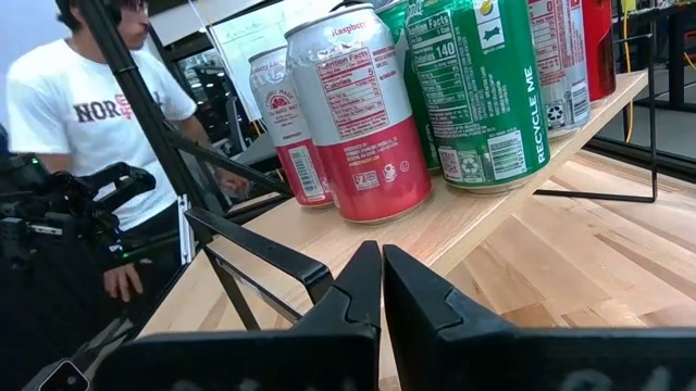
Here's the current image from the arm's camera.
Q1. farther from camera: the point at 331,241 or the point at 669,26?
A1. point at 669,26

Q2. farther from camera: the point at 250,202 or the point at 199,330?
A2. point at 250,202

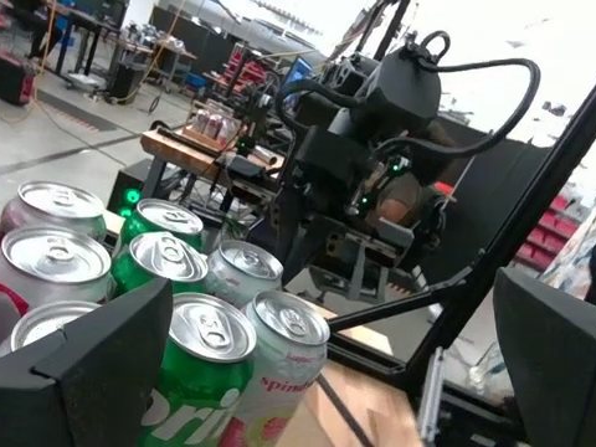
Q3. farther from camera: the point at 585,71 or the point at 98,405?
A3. point at 585,71

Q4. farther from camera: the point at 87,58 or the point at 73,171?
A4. point at 87,58

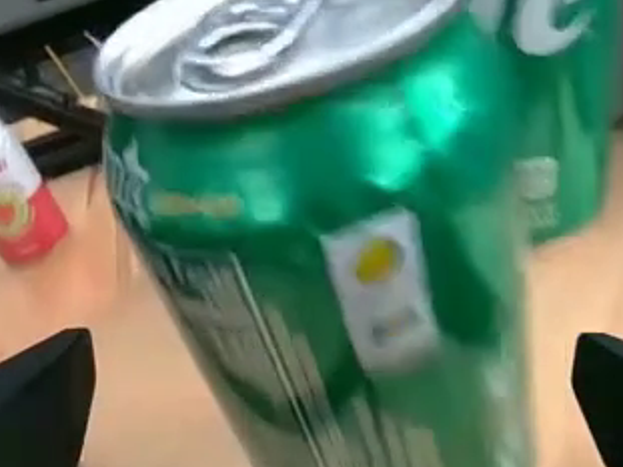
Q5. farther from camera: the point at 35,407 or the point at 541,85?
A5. point at 541,85

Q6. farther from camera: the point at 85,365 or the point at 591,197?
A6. point at 591,197

